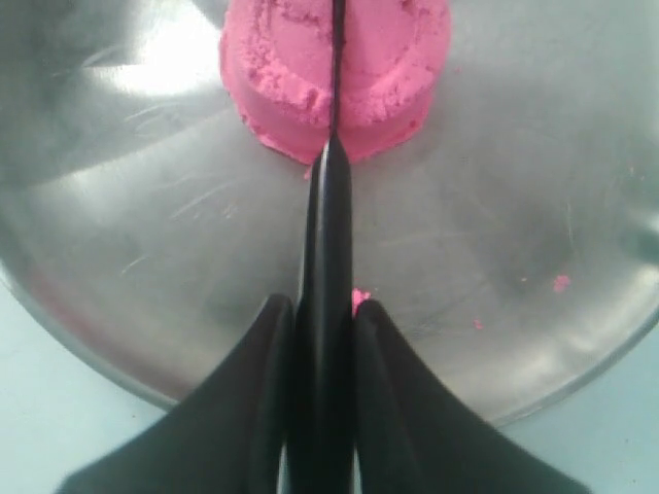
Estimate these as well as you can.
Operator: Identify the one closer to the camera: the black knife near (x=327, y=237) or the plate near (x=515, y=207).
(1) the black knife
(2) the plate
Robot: (1) the black knife
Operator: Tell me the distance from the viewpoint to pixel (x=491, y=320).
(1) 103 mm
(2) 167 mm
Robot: (2) 167 mm
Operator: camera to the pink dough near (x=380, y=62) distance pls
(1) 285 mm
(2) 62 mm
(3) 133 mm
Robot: (3) 133 mm
